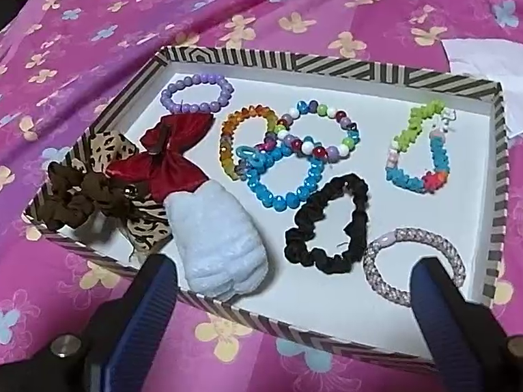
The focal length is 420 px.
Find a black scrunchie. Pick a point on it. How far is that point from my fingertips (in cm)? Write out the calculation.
Where the fingertips would meet: at (293, 267), depth ≈ 12.9 cm
Black scrunchie: at (310, 214), depth ≈ 27.7 cm
Forward = object depth - fingertip depth = 27.7 - 12.9 = 14.8 cm
Right of the fingertips ≈ 1.3 cm
Down from the fingertips ≈ 0.5 cm
Total distance = √(forward² + right² + down²) = √(14.8² + 1.3² + 0.5²) = 14.9 cm
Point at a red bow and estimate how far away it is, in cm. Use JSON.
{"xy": [162, 168], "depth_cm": 30.7}
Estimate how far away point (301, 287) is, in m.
0.25
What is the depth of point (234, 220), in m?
0.24
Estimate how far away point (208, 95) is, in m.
0.40
